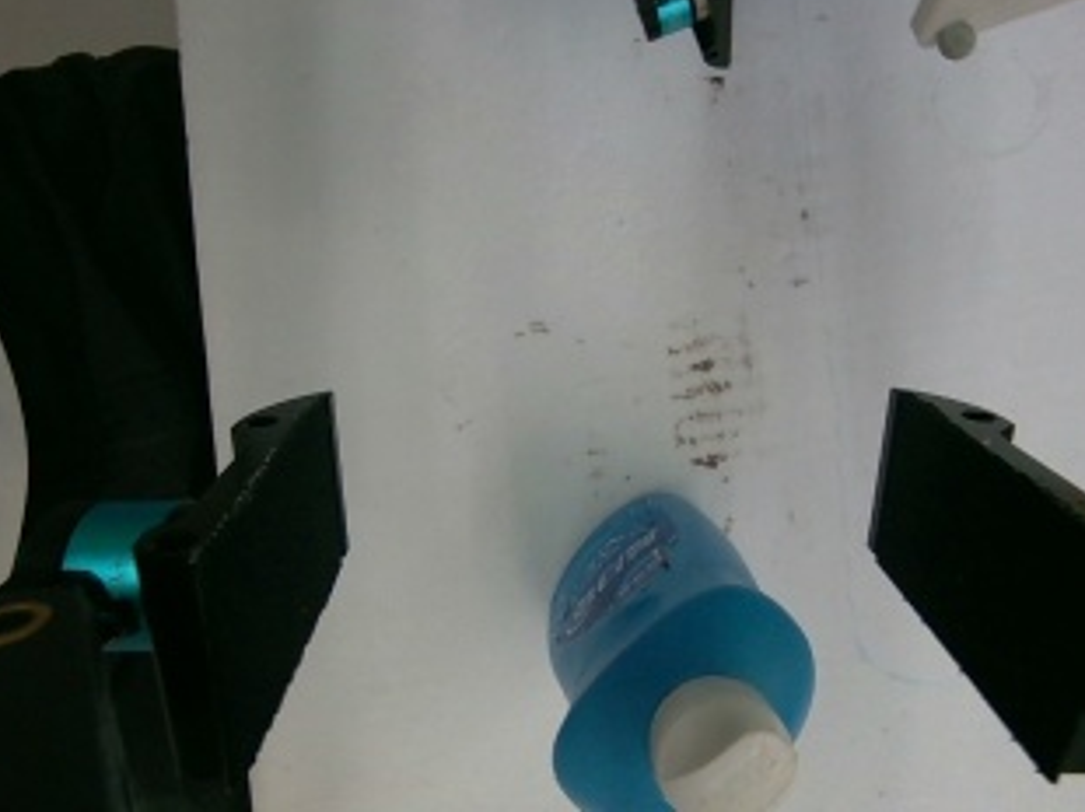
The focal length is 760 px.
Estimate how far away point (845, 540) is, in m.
0.36
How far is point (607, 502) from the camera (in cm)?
36.7
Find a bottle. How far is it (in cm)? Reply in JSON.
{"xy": [677, 666], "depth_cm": 20.0}
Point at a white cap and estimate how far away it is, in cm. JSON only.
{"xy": [726, 757], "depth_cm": 16.6}
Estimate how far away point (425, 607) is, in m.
0.37
